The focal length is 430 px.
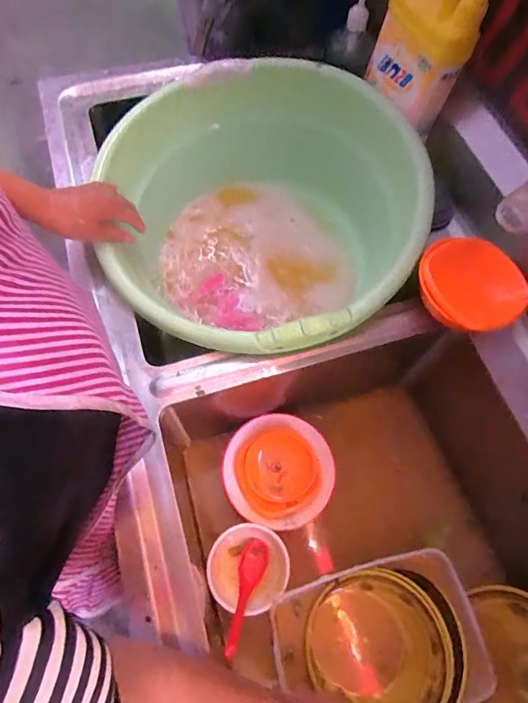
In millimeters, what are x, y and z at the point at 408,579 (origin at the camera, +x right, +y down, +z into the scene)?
(187, 297, 563)

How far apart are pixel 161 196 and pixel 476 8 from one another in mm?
546

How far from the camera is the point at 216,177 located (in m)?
0.807

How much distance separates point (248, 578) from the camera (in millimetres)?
631

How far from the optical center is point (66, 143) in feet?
2.234

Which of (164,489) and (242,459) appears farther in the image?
(242,459)

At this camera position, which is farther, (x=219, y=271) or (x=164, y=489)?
(x=219, y=271)

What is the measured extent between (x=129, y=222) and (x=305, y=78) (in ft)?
1.182

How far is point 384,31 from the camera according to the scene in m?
0.607

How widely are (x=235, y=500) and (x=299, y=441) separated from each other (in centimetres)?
13.0

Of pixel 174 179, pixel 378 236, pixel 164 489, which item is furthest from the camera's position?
pixel 174 179

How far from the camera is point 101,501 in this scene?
345mm

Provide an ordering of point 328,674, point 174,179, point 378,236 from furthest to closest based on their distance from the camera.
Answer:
point 174,179
point 378,236
point 328,674

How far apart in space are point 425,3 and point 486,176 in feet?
0.769

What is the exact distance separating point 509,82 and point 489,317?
0.297 m

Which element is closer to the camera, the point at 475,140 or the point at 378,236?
the point at 475,140

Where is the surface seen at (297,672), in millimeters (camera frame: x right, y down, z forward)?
(44, 416, 560)

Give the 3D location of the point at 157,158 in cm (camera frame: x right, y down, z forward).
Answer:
(-19.3, -34.9, 78.1)

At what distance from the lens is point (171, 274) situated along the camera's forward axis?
0.728 meters

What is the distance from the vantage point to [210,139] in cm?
77.3

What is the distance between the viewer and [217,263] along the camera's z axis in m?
0.748

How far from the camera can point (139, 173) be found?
785mm

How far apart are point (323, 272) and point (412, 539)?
446 millimetres
